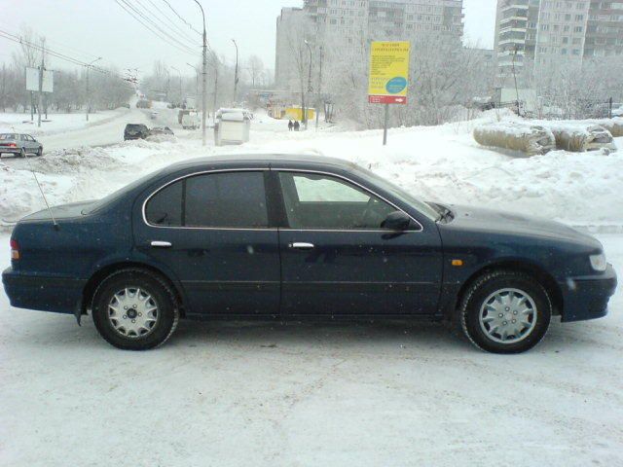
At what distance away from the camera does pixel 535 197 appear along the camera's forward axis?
35.9 feet

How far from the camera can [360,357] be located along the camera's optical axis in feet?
15.7

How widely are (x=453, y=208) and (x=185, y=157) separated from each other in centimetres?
1952

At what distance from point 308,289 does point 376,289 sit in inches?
20.8

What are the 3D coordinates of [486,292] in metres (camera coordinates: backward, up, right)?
(-4.75, -0.45, 1.34)

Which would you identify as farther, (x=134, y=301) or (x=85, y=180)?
(x=85, y=180)

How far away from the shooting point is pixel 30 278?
490 centimetres

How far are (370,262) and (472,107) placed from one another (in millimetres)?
44336

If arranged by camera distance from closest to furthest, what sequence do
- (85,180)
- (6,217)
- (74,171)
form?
(6,217) → (85,180) → (74,171)

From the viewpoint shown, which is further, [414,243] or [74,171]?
[74,171]

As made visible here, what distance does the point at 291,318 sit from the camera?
16.1 feet

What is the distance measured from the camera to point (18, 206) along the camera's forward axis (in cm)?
1044

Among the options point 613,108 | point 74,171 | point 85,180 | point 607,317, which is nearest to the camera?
point 607,317

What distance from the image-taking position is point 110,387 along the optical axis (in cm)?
425

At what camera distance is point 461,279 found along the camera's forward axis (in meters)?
4.76

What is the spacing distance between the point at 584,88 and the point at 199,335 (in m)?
39.9

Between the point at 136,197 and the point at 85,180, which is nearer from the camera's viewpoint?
the point at 136,197

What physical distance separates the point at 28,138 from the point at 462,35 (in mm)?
38141

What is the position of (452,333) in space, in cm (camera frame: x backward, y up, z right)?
(-536, -86, 122)

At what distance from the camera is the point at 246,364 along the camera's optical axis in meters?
4.66

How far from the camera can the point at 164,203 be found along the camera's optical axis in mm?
4914

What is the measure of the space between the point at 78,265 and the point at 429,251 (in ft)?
8.97

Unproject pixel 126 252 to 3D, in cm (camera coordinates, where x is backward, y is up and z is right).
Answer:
(-479, -15, -143)
